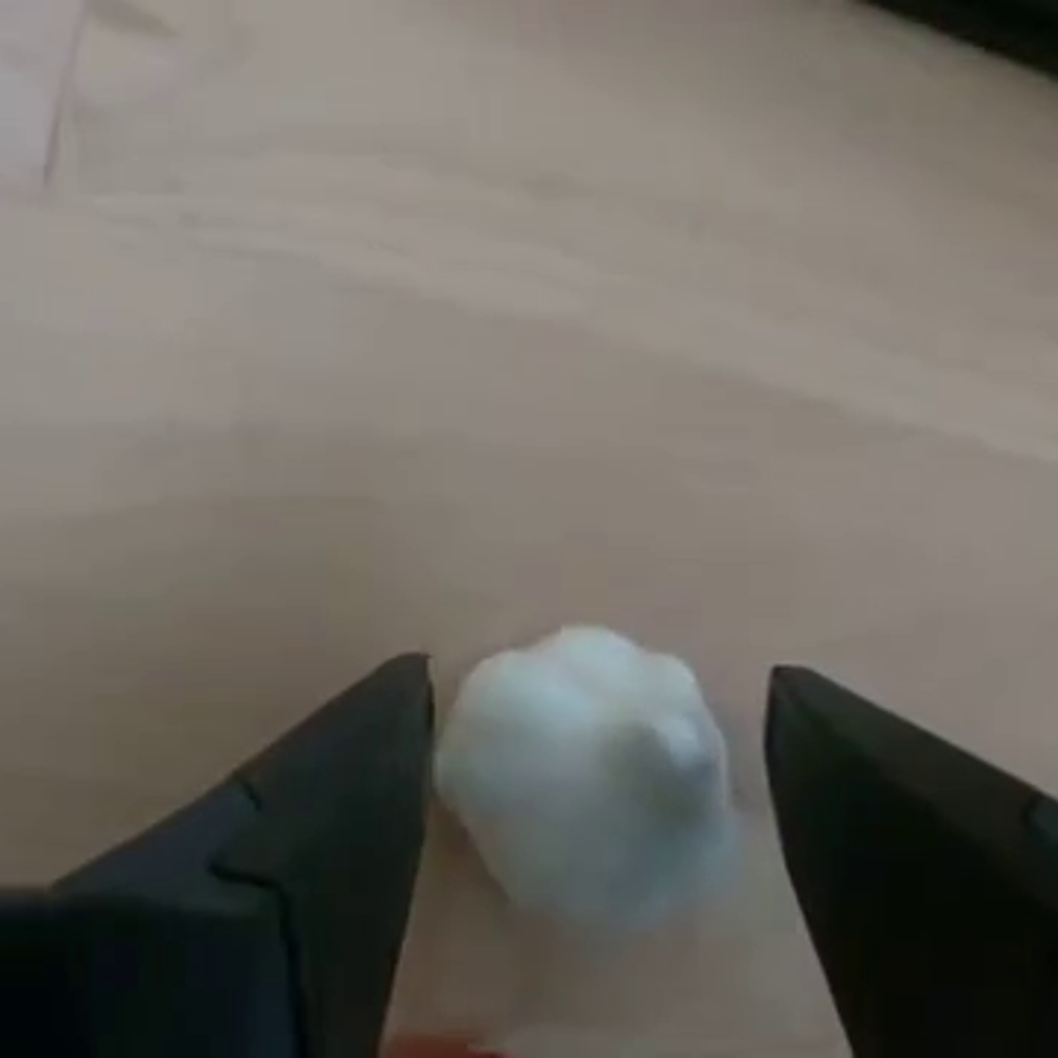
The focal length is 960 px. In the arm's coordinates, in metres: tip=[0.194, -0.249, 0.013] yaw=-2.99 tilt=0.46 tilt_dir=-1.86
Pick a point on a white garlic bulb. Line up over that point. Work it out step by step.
White garlic bulb: pixel (586, 771)
Spot straight below the gripper: (580, 689)
Gap right in the image ≈ -0.001 m
Gap up in the image ≈ -0.010 m
Image right, in the arm's axes = (cos(yaw), sin(yaw)) = (cos(-2.99), sin(-2.99)) = (-0.989, -0.151)
Image up, in the arm's axes = (-sin(yaw), cos(yaw)) = (0.151, -0.989)
Move = gap right · image right + gap up · image up = -0.001 · (-0.989, -0.151) + (-0.010) · (0.151, -0.989) = (-0.001, 0.010) m
Goal = tip + move = (0.194, -0.249) + (-0.001, 0.010) = (0.193, -0.239) m
Distance to move = √((-0.001)² + 0.010²) = 0.010 m
Lined up before moving (within 0.02 m)? 0.010 < 0.02, so yes
